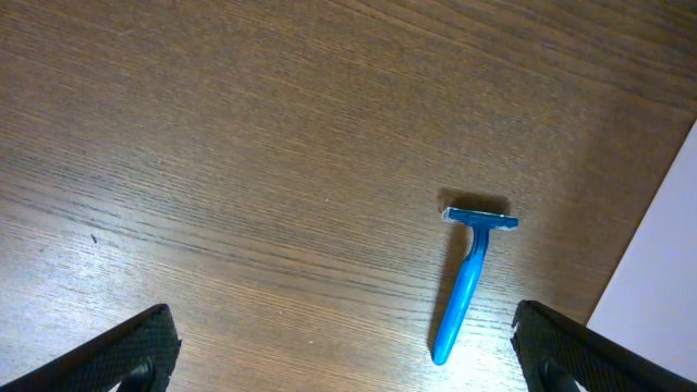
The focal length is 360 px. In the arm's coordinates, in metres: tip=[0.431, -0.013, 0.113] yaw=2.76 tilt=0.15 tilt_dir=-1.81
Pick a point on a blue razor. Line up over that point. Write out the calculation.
Blue razor: at (468, 277)
Going straight down, the gripper lands at: (352, 193)
Error right in the image ≈ 0.071 m
Error up in the image ≈ -0.047 m
Image right, in the arm's axes = (cos(yaw), sin(yaw)) = (cos(2.76), sin(2.76)) = (-0.928, 0.372)
Image up, in the arm's axes = (-sin(yaw), cos(yaw)) = (-0.372, -0.928)
Move = error right × image right + error up × image up = 0.071 × (-0.928, 0.372) + (-0.047) × (-0.372, -0.928) = (-0.048, 0.070) m
Goal = tip + move = (0.431, -0.013) + (-0.048, 0.070) = (0.383, 0.057) m
Length of the move = √((-0.048)² + 0.070²) = 0.085 m
Lined up already (within 0.02 m)? 0.085 ≥ 0.02, so no
